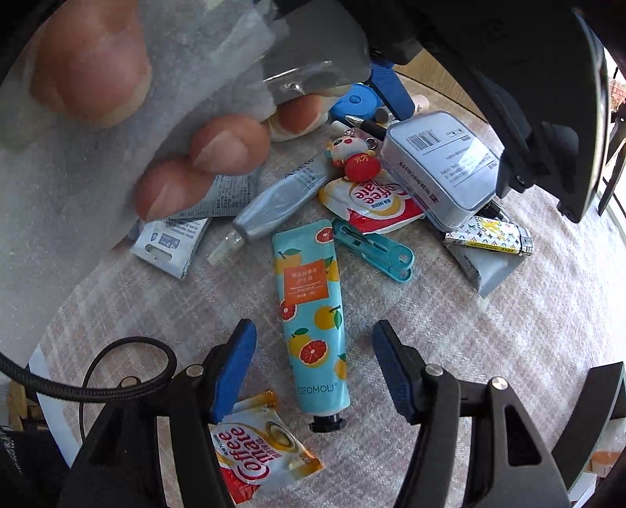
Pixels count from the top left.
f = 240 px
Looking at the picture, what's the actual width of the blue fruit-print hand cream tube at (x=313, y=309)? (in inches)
1.2
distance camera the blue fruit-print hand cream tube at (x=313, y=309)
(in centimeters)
11.4
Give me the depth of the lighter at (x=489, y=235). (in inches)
4.8
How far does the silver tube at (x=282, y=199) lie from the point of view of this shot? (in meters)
0.146
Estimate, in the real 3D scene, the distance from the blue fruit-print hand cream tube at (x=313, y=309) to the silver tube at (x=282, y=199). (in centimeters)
7.2
